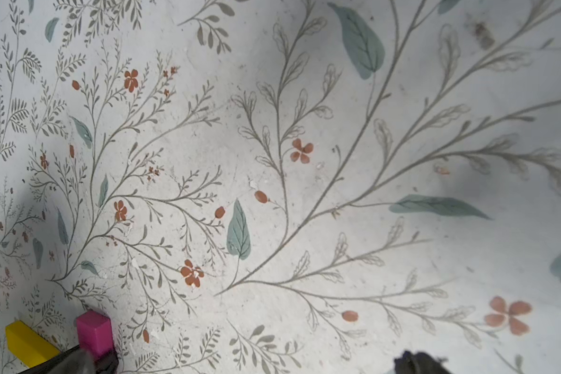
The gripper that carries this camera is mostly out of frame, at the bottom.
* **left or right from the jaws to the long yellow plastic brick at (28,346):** left
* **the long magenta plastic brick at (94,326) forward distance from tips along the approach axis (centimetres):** 12.4
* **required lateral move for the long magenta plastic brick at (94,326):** left
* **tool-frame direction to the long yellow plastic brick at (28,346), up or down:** down
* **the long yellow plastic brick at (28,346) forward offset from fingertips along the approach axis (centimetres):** 16.9
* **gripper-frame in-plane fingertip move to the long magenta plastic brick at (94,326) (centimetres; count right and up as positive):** (-13.4, -12.5)
